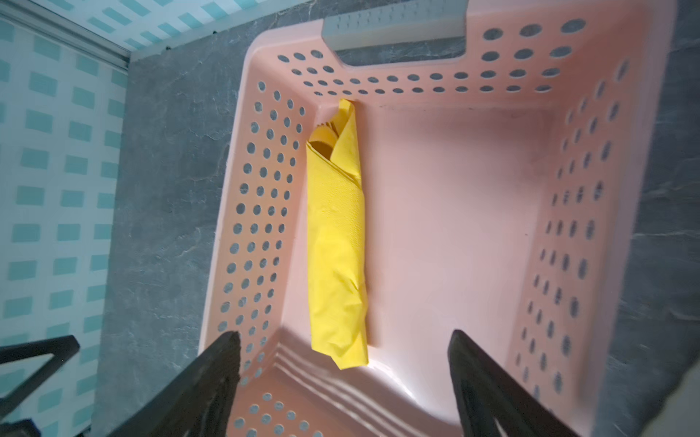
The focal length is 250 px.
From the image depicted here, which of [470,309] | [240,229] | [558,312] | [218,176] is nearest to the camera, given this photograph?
[558,312]

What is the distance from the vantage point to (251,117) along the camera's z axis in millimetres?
186

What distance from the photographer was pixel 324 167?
20.5 centimetres

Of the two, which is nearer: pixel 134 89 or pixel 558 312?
pixel 558 312

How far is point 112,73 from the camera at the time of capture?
495 mm

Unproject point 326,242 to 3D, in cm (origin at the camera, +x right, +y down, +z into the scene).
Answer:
(-1.5, 2.5, 20.0)

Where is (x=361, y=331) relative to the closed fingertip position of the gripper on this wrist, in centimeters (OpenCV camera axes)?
(1.4, 3.8, 9.4)

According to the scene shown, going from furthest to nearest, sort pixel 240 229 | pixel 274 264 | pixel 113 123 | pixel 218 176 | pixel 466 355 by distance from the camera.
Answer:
pixel 113 123
pixel 218 176
pixel 274 264
pixel 240 229
pixel 466 355

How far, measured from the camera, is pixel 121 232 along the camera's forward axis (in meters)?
0.432

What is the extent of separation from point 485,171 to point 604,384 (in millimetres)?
136

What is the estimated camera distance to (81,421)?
19.88 inches

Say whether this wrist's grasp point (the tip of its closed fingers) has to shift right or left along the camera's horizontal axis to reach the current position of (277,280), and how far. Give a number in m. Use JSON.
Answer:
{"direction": "left", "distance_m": 0.064}

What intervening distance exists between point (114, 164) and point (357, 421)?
2.078ft

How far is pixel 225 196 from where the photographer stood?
7.19 inches

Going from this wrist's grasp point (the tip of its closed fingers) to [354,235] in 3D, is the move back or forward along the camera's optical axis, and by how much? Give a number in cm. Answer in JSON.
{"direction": "forward", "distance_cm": 9.8}

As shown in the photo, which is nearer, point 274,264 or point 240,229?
point 240,229

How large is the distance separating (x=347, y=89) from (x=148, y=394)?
0.492 meters

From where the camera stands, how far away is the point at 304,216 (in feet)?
0.811

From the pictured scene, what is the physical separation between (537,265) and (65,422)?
2.743 feet

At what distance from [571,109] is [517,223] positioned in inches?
2.71

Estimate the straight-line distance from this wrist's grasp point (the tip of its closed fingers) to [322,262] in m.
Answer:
0.109

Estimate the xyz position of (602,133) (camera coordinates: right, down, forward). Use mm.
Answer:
(111, -31, 105)

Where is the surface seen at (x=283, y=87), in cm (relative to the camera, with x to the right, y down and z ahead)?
(-5.1, -9.4, 20.3)

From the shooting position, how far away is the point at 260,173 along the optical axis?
0.674 feet

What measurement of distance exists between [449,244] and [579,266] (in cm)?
8.2

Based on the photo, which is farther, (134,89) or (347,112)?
(134,89)

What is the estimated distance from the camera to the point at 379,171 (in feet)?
0.693
